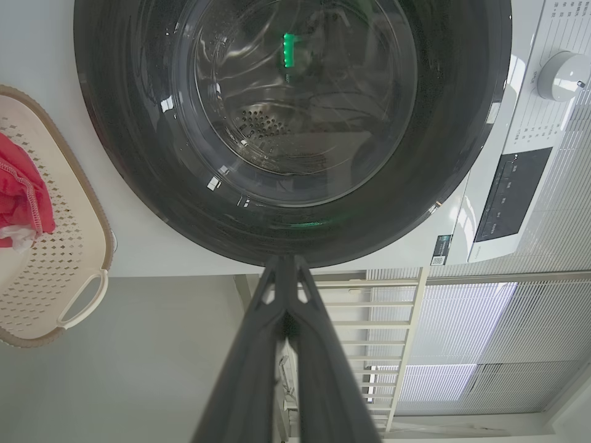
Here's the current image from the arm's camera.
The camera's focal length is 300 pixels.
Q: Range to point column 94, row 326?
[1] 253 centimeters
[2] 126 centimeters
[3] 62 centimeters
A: [3] 62 centimeters
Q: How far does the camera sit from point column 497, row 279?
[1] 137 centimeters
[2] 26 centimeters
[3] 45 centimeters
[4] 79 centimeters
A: [1] 137 centimeters
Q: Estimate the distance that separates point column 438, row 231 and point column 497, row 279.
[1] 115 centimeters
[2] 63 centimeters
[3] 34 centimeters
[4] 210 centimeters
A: [1] 115 centimeters
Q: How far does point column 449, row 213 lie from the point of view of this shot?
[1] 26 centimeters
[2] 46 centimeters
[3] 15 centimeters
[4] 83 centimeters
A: [2] 46 centimeters
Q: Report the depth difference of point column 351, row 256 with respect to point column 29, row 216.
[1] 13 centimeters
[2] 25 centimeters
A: [1] 13 centimeters
